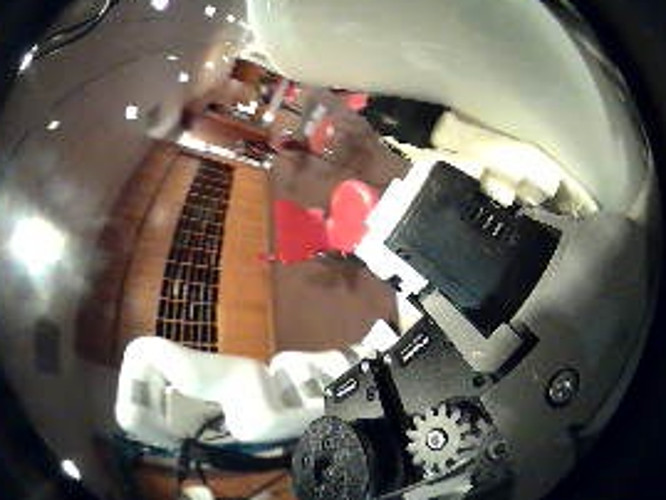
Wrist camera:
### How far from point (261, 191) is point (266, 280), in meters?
1.96

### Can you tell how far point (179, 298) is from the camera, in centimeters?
226

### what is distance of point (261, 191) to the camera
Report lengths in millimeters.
3812

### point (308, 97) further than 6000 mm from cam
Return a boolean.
False

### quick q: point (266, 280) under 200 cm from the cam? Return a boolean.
False

